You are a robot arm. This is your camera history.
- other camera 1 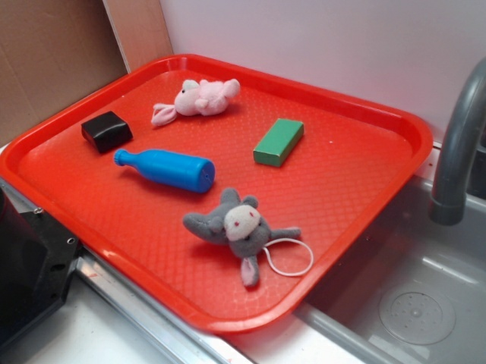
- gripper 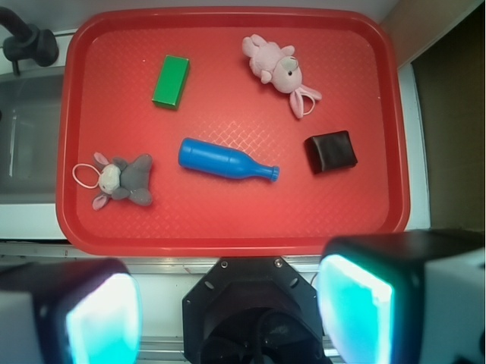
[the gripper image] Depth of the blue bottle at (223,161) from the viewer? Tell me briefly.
I'd estimate 26.0 centimetres.
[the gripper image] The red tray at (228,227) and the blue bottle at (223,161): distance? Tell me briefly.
~7.6 centimetres
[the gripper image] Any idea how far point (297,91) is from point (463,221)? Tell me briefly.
Close to 23.5 centimetres.
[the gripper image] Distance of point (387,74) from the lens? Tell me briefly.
Roughly 29.5 centimetres.
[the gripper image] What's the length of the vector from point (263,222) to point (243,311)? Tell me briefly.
roughly 10.9 centimetres
